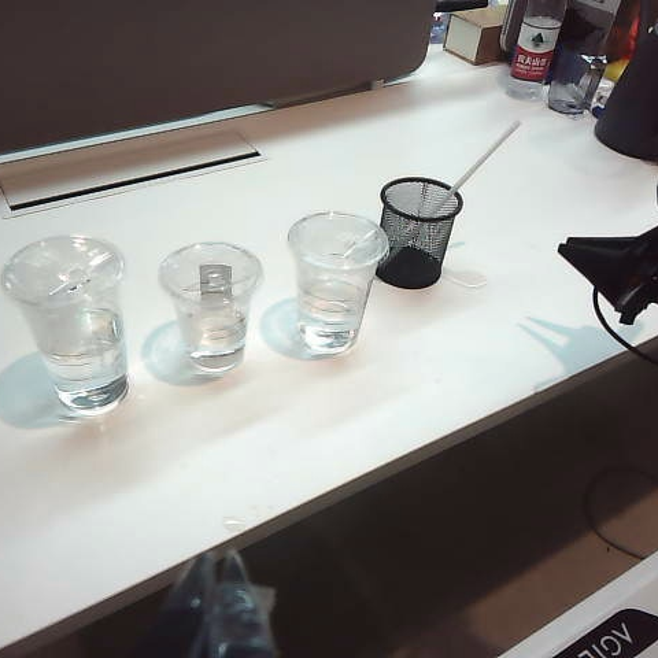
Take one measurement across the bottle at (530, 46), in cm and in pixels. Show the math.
Physical size ≈ 6.4 cm
Edges: (517, 43), (553, 52)
Apparent size = sqrt((553 - 517)^2 + (52 - 43)^2) = 37 px
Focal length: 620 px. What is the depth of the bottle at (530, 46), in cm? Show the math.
Depth = focal length * physical size / apparent size = 620 * 6.4 / 37 = 107.2 cm
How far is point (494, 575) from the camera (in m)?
1.171
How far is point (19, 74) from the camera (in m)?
0.859
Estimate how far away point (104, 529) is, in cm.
49.8
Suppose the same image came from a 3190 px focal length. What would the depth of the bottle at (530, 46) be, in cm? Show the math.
Depth = focal length * physical size / apparent size = 3190 * 6.4 / 37 = 551.8 cm
